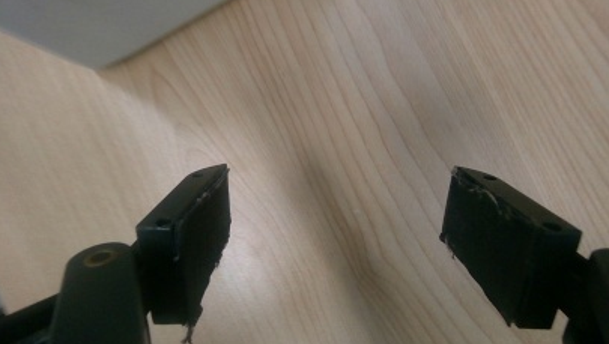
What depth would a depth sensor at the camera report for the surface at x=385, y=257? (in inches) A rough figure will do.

7 in

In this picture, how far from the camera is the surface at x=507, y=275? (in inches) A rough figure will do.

3 in

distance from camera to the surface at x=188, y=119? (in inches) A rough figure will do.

7 in

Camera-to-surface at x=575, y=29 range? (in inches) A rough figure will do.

7 in

